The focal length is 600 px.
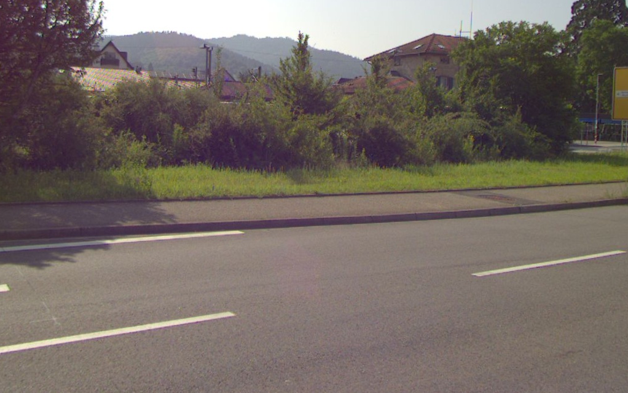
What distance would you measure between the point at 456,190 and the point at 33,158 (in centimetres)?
958

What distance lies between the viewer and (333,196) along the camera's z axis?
1213 cm

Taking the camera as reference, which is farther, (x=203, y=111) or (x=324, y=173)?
(x=203, y=111)

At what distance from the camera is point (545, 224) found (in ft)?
35.6

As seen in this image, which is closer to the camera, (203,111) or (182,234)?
(182,234)

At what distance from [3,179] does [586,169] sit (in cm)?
1776

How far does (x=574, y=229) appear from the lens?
1039 centimetres

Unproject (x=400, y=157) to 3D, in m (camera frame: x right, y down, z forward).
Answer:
(2.63, -1.17, 18.94)

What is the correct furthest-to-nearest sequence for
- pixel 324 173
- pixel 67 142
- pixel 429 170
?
pixel 429 170 > pixel 324 173 > pixel 67 142

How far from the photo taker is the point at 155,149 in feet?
52.4

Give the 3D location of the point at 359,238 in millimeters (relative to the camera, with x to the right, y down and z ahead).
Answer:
(636, 559, 8802)

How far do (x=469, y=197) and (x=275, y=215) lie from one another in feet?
17.0

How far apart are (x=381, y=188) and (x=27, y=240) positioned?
8.07m

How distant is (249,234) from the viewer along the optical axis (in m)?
8.79

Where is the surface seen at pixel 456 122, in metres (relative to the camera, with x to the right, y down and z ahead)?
(5.26, -2.68, 22.99)

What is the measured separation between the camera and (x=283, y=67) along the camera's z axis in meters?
21.1

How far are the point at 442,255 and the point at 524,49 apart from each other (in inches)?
979

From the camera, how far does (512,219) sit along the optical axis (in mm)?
11246

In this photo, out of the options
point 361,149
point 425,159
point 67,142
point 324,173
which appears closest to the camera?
point 67,142

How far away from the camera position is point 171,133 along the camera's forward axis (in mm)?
15887

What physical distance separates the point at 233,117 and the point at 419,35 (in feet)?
179

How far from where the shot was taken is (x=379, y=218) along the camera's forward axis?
1104 centimetres
